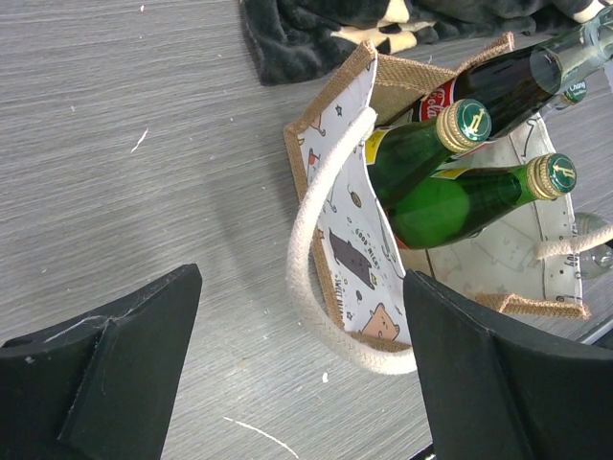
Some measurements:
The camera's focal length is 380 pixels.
**Question:** Tell me how far the end effector's fingertips are from the green Perrier bottle at column 454, row 203.
A) 17.9 centimetres
B) 8.6 centimetres
**Answer:** A) 17.9 centimetres

**Question:** Would the hand remain short of the green-and-gold cap at column 465, row 122 following a 5 centimetres forward move along its axis?
A) No
B) Yes
**Answer:** B) Yes

**Question:** what's the forward distance to the bag at column 360, row 264 from the fingertips along the gripper's pointing direction
A) 19.1 centimetres
B) 8.7 centimetres
C) 41.8 centimetres
**Answer:** B) 8.7 centimetres

**Question:** Should the jaws be shifted right to match up with the beverage at column 513, row 83?
A) No
B) Yes
**Answer:** B) Yes

**Question:** Sideways distance, fingertips to the bag at column 360, row 264?
A) 4.4 centimetres right
B) 4.4 centimetres left
**Answer:** A) 4.4 centimetres right

